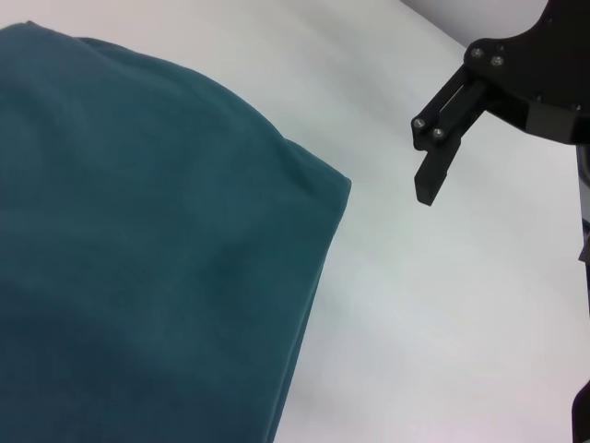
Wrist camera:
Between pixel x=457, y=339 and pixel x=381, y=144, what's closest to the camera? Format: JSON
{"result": "pixel x=457, y=339"}

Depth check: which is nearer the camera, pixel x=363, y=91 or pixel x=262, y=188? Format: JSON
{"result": "pixel x=262, y=188"}

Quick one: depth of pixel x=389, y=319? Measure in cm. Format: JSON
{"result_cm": 36.0}

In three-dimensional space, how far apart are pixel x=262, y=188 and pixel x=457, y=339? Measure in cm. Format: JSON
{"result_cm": 17.3}

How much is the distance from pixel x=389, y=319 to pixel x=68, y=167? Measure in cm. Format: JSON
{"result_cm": 21.1}

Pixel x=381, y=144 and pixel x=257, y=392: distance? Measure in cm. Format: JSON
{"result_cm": 28.6}

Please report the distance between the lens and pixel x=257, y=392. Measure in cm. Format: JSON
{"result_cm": 24.4}

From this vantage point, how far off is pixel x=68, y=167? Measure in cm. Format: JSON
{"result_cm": 27.0}

